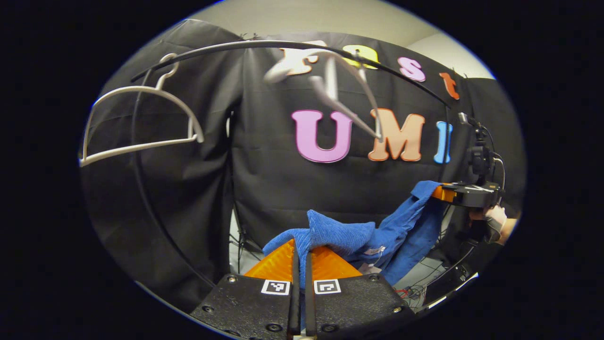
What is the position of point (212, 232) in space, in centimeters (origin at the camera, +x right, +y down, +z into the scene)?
(-43.9, 32.9, 59.3)

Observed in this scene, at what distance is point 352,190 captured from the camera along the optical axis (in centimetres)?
76.8

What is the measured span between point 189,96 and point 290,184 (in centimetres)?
70.9

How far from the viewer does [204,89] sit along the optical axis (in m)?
0.481

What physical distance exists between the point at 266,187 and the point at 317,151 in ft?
1.178

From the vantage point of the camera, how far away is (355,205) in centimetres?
79.6

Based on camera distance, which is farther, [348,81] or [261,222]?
[261,222]

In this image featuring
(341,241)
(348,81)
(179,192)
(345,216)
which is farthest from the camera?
(345,216)

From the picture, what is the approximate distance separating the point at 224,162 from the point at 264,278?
29.85 inches

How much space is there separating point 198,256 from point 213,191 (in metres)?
0.371

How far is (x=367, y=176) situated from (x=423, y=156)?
1.265 feet

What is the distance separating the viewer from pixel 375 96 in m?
0.595

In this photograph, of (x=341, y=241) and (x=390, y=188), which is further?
(x=390, y=188)

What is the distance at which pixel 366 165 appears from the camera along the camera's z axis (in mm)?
713

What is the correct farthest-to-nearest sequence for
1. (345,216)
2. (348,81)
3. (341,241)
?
(345,216) > (348,81) > (341,241)

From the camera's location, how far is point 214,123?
23.19 inches

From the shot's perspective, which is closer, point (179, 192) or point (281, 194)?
point (179, 192)

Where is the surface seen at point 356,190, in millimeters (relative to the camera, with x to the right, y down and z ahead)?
(294, 107, 766)

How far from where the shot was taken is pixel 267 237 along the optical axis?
98.5cm

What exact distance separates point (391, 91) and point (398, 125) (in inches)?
8.36

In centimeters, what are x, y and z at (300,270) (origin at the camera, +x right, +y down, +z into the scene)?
(-0.1, 7.9, 8.7)

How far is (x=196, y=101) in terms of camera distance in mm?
458

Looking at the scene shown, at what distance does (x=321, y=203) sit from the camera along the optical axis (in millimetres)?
821
